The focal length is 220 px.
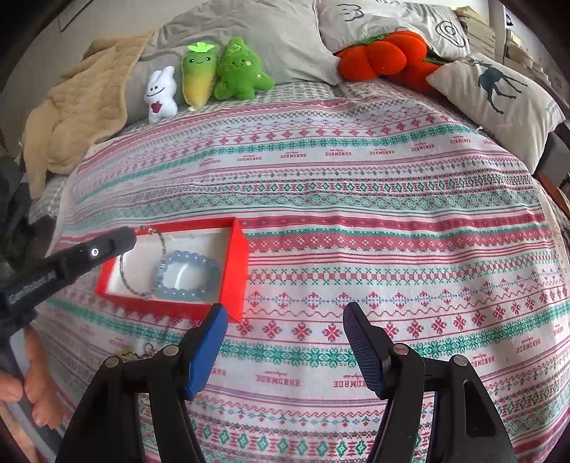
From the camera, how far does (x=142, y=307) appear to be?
0.205 meters

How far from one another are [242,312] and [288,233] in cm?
10.2

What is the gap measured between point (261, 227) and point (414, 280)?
18.8 cm

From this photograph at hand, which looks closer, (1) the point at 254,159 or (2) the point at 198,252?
(2) the point at 198,252

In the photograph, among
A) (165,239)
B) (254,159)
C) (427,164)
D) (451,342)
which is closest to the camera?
(451,342)

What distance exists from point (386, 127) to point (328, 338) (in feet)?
1.119

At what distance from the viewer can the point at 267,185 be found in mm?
307

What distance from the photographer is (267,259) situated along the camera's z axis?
0.248 meters

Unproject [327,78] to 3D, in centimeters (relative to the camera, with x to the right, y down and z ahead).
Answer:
(13.8, -56.5, 55.3)

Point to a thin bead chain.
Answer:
(125, 274)

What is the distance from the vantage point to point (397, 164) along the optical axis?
0.944ft

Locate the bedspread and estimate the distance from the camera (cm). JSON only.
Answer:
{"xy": [392, 249], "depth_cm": 22.7}

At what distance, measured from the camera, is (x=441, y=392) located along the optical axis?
0.055 metres

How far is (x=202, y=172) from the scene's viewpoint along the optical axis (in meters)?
0.338

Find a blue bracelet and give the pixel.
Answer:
(187, 272)

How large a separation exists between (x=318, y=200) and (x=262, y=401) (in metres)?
0.239

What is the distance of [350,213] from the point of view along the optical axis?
0.256 meters

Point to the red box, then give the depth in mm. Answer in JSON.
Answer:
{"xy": [235, 271], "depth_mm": 207}

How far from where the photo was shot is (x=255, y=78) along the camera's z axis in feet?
1.490

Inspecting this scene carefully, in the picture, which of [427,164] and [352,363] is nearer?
[352,363]

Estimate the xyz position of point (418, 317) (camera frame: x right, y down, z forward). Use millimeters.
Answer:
(135, 68, 186)
